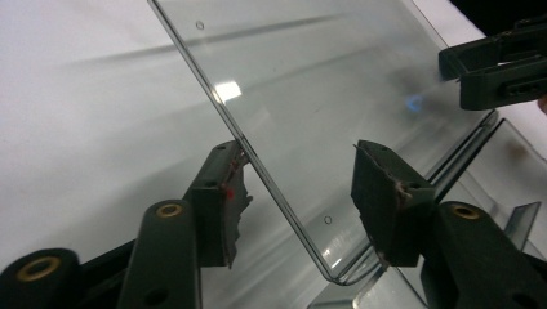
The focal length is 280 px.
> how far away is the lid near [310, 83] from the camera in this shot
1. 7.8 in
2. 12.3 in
1.
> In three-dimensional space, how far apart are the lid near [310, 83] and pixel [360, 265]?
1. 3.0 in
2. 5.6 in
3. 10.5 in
2.
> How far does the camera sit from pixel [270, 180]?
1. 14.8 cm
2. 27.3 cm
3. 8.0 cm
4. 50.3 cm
1.
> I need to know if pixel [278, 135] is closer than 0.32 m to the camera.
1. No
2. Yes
2.
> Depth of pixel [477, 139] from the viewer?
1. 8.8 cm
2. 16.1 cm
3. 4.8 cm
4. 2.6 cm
2.
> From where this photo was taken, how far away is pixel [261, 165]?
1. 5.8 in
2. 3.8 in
1.
